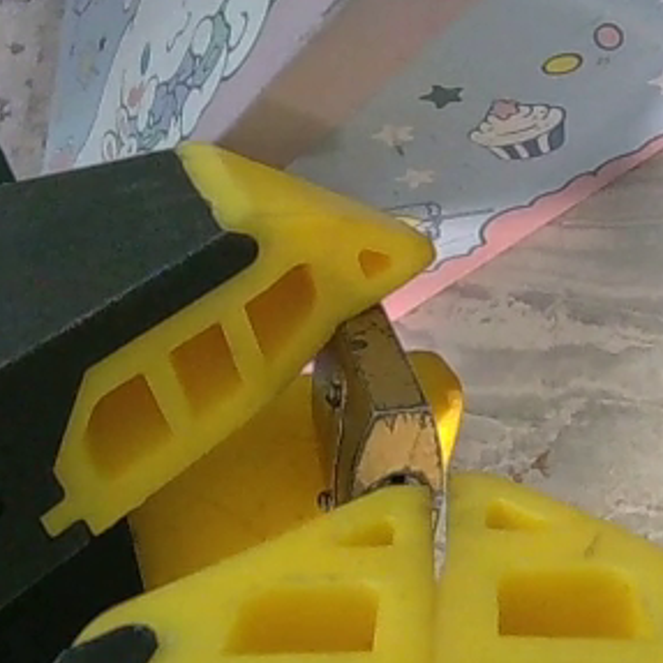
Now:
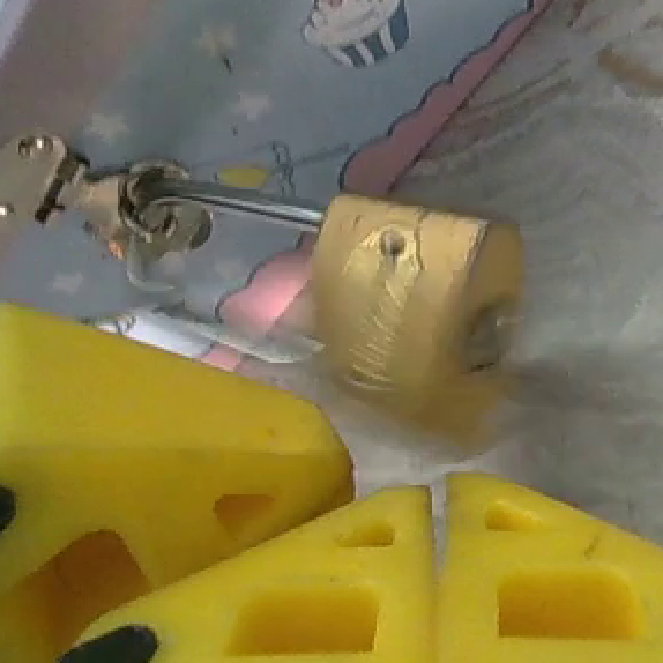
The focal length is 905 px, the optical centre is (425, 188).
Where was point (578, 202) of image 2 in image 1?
out of view
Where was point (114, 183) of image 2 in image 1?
moved
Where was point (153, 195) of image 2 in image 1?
moved
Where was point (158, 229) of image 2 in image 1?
moved
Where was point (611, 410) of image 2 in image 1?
out of view
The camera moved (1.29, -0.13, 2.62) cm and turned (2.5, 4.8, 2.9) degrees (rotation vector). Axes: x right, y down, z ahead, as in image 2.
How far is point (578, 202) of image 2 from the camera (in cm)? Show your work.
In image 1: out of view, so can't triangulate
Depth: about 13.7 cm
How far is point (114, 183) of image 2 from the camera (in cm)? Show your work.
In image 1: it moved, so can't triangulate
Depth: about 15.1 cm
